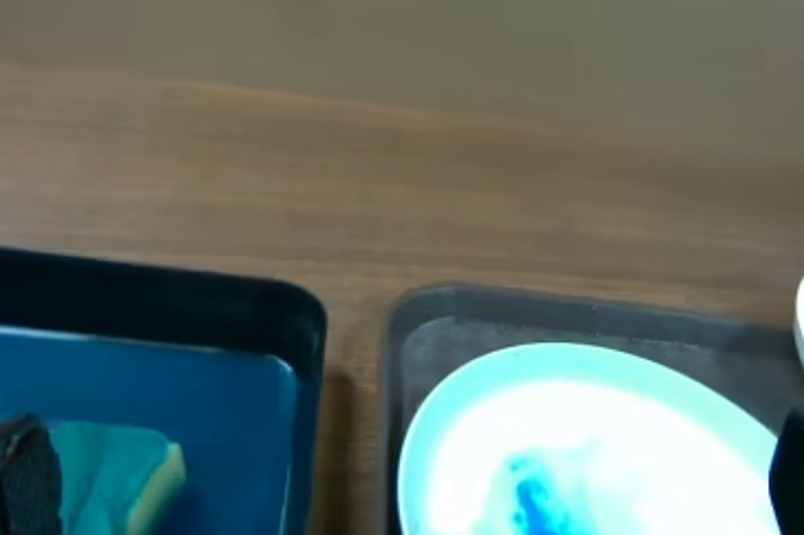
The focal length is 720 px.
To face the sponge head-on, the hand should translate 98 mm to the left and 111 mm down.
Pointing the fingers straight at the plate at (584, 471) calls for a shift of 72 mm to the right and 167 mm down.
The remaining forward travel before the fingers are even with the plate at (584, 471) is 153 mm.
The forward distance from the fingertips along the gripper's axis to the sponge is 103 mm.
